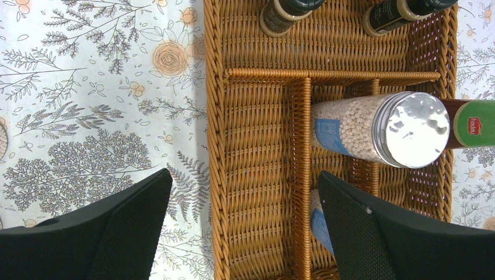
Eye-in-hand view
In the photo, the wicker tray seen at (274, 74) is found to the right of the gripper.
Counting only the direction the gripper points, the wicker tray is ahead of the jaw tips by 0.135 m.
